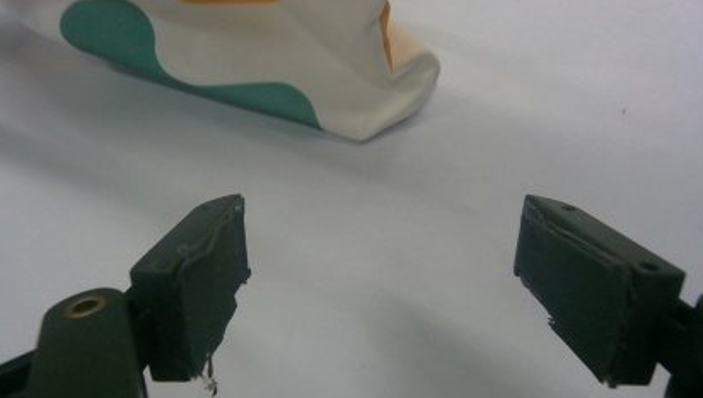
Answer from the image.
How far is the point at x=157, y=125 from the point at x=678, y=171, in metres? No need to be exact. Just the number.
0.27
how far away is the point at x=255, y=366 from the camera in this shot
Measure in metres. No need to be exact. Just the number.
0.13
Which is the more faraway one, the point at x=29, y=122 or the point at x=176, y=316?
point at x=29, y=122
How do the point at x=678, y=171 and the point at x=157, y=125 compare, which is closer to the camera?
point at x=678, y=171
